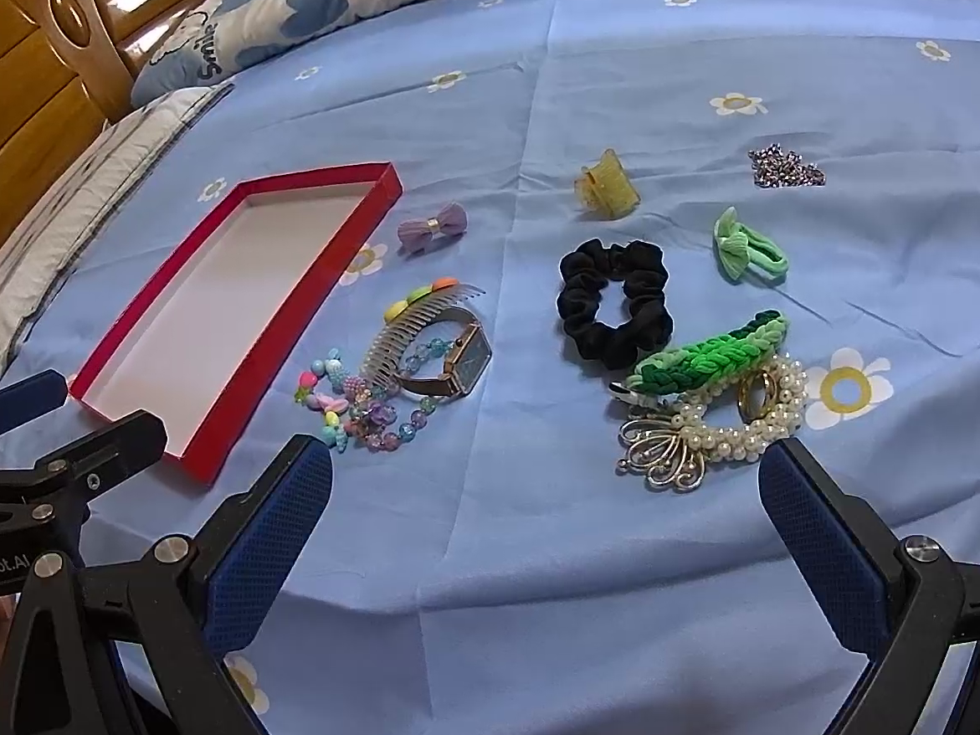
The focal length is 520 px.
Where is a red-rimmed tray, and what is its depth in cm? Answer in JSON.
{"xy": [207, 334], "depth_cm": 34.2}
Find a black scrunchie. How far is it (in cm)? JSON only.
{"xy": [635, 262], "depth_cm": 27.8}
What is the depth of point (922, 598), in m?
0.05
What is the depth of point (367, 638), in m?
0.17
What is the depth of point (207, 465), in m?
0.24
